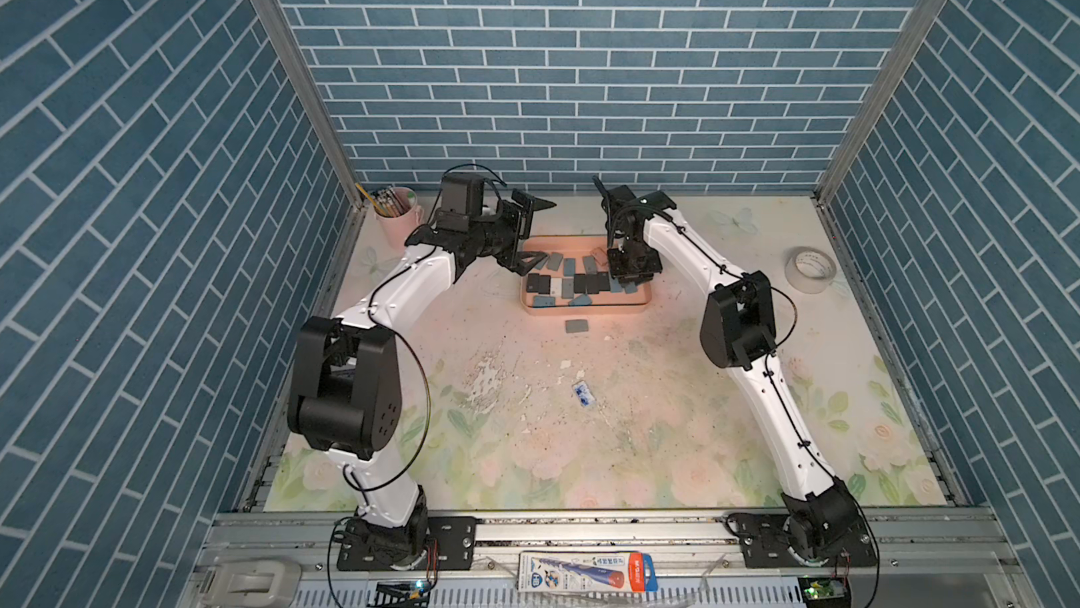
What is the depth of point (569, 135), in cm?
114.1
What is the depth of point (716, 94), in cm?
105.5
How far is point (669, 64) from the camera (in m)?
0.996
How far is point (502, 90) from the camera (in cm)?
104.6
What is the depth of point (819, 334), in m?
1.001
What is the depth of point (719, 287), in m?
0.683
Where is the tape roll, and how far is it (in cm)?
(810, 271), 109.6 cm
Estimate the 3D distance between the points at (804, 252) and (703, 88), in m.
0.422
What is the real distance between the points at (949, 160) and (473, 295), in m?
0.933
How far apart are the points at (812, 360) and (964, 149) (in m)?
0.455
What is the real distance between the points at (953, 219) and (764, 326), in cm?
44.9
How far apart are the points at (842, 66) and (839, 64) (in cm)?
1.1
